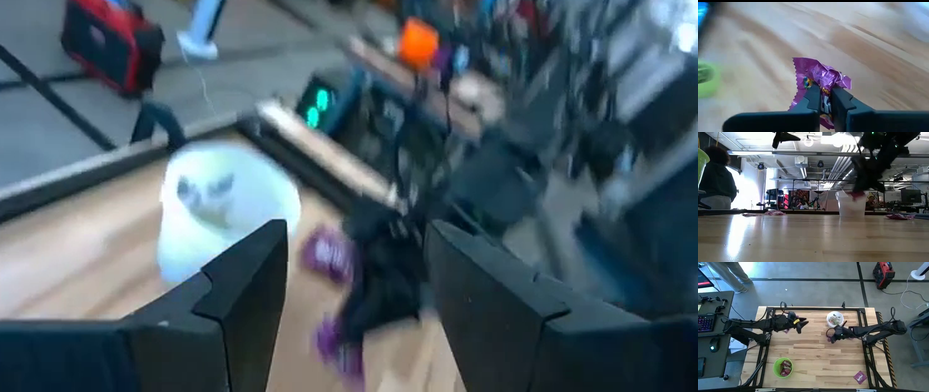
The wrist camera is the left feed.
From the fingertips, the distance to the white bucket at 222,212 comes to 43.0 centimetres.
